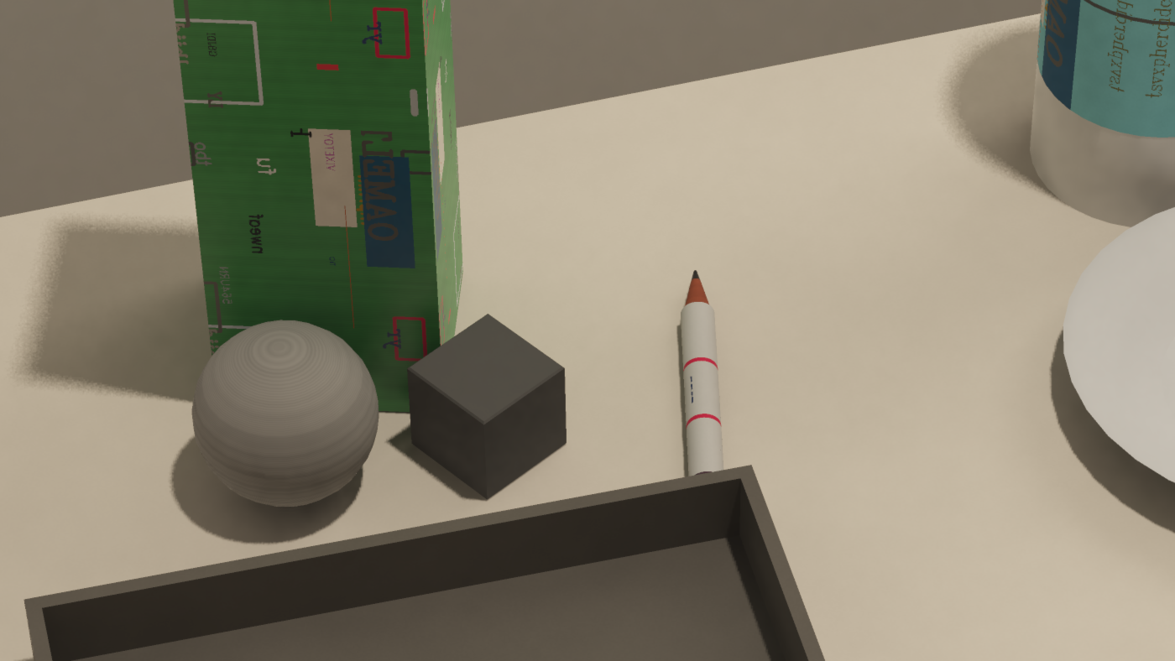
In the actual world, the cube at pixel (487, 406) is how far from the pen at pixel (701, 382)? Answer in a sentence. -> The pen at pixel (701, 382) lies at a distance from the cube at pixel (487, 406) of about 0.08 m.
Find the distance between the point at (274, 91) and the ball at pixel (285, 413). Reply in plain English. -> Straight-line distance, the point at (274, 91) to the ball at pixel (285, 413): 0.10 m.
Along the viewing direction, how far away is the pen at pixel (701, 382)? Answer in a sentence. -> The pen at pixel (701, 382) has a depth from the camera of 1.29 m.
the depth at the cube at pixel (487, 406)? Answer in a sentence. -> From the lens, the cube at pixel (487, 406) is about 1.25 m away.
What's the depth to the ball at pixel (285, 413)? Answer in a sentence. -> The distance between the lens and the ball at pixel (285, 413) is 1.23 m.
